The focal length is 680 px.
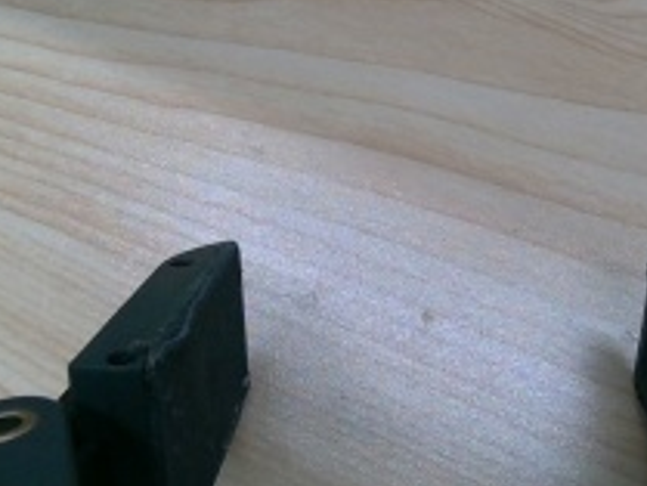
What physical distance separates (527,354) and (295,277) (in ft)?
0.13

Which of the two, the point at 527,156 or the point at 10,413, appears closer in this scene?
the point at 10,413

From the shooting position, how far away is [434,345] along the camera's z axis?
0.350ft

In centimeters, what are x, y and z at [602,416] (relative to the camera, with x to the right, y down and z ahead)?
(4.3, 2.7, 9.8)

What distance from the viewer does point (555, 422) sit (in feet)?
0.32

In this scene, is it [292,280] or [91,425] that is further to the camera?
[292,280]

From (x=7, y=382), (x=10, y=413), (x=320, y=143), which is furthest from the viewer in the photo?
(x=320, y=143)

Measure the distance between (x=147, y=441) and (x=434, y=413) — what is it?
51 mm

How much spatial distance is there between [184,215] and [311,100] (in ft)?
0.11

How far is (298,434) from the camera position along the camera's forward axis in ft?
0.33

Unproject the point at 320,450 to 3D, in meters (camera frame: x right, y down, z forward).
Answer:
(0.000, 0.031, 0.099)

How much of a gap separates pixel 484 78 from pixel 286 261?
0.186 ft

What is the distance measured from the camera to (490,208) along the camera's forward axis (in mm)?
119

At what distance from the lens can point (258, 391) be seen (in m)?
0.10

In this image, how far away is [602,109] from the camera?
0.13 meters

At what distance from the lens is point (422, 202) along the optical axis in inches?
4.78

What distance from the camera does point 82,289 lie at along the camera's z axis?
0.385 feet

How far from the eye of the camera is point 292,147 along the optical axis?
0.13m

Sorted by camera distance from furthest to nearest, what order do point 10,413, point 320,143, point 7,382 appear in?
point 320,143, point 7,382, point 10,413

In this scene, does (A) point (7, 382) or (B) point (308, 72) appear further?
(B) point (308, 72)

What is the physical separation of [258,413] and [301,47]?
0.257 ft

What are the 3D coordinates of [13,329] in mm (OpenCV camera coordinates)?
(-50, 14, 114)
